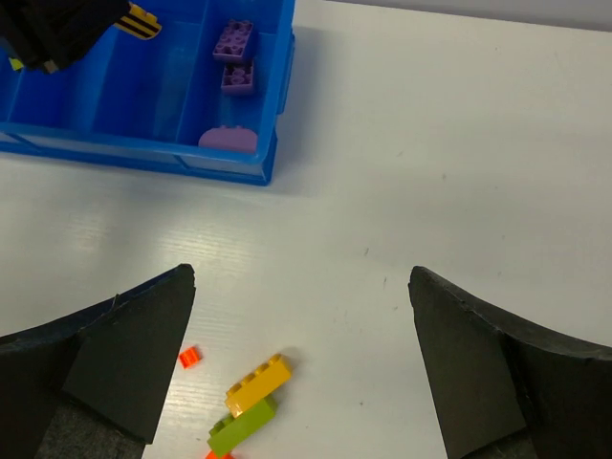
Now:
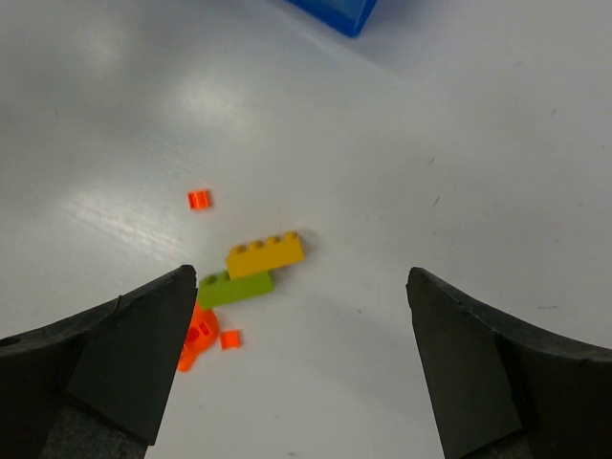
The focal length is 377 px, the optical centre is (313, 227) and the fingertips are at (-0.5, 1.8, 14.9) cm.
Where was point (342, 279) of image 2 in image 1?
[334, 380]
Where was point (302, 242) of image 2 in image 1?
[286, 360]
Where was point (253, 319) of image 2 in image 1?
[270, 447]
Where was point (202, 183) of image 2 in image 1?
[188, 342]
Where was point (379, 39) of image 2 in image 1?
[289, 179]
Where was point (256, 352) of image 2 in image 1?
out of view
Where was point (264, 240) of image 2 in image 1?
[254, 371]
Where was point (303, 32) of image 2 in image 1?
[225, 194]
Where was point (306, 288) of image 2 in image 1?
[305, 400]
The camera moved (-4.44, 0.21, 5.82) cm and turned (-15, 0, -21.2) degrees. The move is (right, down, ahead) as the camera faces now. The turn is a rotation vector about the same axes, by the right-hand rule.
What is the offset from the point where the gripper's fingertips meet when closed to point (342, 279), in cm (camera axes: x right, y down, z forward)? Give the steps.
Same point in image 1: (334, 380)
Lens distortion: small
With the camera's turn undone = (334, 380) rotated by (15, 0, 21.2) degrees = (297, 273)
Shift in x = 297 − 342 = -45 px
Pixels from centre = 297 − 313 = -16 px
Depth = (focal length × move right − pixels from centre × move ahead) / shift = (377 × (-4.44) − (-16) × 5.82) / (-45) = (-1673.88 − (-93.12)) / (-45) = -1580.76 / (-45) = 35.1 cm
Right of the camera = (x − centre x) × depth / focal length = (342 − 313) × 35.1 / 377 = 2.7 cm
Down from the camera = (y − centre y) × depth / focal length = (279 − 227) × 35.1 / 377 = 4.8 cm
Offset = (right, down, depth) − fingertips = (2.7, 4.8, 35.1) − (-0.5, 1.8, 14.9) = (3.2, 3.0, 20.2) cm
Would the fingertips close on that exact spot? no
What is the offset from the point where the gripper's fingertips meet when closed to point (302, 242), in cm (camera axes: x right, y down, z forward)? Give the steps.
Same point in image 1: (286, 360)
Lens distortion: small
With the camera's turn undone = (286, 360) rotated by (15, 0, 21.2) degrees = (261, 241)
Shift in x = 261 − 302 = -41 px
Pixels from centre = 261 − 313 = -52 px
Depth = (focal length × move right − pixels from centre × move ahead) / shift = (377 × (-4.44) − (-52) × 5.82) / (-41) = (-1673.88 − (-302.64)) / (-41) = -1371.24 / (-41) = 33.4 cm
Right of the camera = (x − centre x) × depth / focal length = (302 − 313) × 33.4 / 377 = -1.0 cm
Down from the camera = (y − centre y) × depth / focal length = (242 − 227) × 33.4 / 377 = 1.3 cm
Offset = (right, down, depth) − fingertips = (-1.0, 1.3, 33.4) − (-0.5, 1.8, 14.9) = (-0.5, -0.5, 18.5) cm
Would the fingertips close on that exact spot? no
